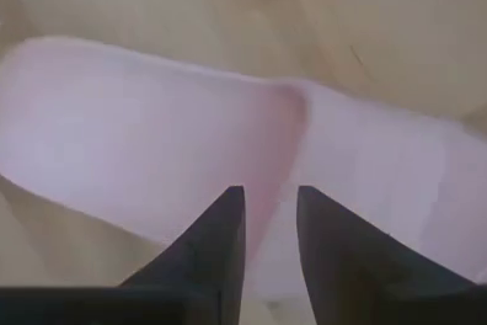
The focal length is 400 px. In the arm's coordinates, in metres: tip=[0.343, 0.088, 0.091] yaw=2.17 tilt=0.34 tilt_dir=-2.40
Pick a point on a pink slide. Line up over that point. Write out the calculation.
Pink slide: pixel (124, 132)
Where the gripper would land: (268, 161)
Error right in the image ≈ -0.076 m
Error up in the image ≈ 0.015 m
Image right, in the arm's axes = (cos(yaw), sin(yaw)) = (cos(2.17), sin(2.17)) = (-0.564, 0.826)
Image up, in the arm's axes = (-sin(yaw), cos(yaw)) = (-0.826, -0.564)
Move = error right · image right + error up · image up = -0.076 · (-0.564, 0.826) + 0.015 · (-0.826, -0.564) = (0.030, -0.071) m
New position = tip + move = (0.343, 0.088) + (0.030, -0.071) = (0.373, 0.017) m
Distance to move = √(0.030² + (-0.071)²) = 0.077 m
Lined up before moving (within 0.02 m)? 0.077 ≥ 0.02, so no
